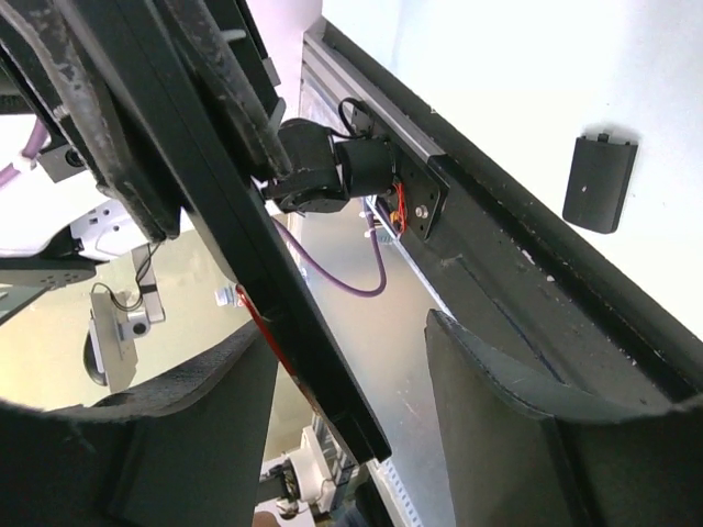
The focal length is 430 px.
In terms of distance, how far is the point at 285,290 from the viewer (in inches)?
2.93

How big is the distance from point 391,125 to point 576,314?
27.8 cm

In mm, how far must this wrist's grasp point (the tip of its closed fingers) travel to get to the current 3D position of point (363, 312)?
516

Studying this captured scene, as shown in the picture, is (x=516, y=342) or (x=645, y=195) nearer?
(x=645, y=195)

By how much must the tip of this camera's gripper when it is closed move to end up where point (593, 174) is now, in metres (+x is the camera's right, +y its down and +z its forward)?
(0.150, -0.075, 0.117)

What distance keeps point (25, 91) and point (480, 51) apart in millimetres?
315

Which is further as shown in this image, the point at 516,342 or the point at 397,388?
the point at 397,388

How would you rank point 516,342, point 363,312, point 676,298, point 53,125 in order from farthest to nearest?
point 363,312
point 516,342
point 676,298
point 53,125

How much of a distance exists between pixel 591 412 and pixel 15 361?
1.858m

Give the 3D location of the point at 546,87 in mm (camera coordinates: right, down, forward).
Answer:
(131, -123, 293)

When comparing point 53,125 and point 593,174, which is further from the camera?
point 593,174

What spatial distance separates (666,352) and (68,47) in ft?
1.036

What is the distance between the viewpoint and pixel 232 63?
6.8 cm

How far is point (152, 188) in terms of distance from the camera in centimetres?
6.5

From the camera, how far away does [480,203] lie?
0.376 m

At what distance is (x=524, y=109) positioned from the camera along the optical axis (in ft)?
1.031

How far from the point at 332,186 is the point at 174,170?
36.5 cm

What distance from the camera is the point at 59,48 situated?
6.9 cm

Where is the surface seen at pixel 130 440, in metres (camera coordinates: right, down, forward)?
(-0.028, 0.021, 0.052)

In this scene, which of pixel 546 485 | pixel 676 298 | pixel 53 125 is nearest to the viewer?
pixel 546 485

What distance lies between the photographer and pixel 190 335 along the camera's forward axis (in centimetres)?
158.5

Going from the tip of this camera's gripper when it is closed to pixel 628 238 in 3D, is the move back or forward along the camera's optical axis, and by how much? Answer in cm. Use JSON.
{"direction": "forward", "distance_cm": 11.3}

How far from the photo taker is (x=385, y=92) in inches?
19.57

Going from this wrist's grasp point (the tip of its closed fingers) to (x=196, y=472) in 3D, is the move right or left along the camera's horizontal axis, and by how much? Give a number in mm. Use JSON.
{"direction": "left", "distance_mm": 26}

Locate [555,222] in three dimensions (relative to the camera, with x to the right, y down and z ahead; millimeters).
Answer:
(146, -32, 314)

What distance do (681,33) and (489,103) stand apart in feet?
0.465

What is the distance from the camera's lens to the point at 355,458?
0.095m
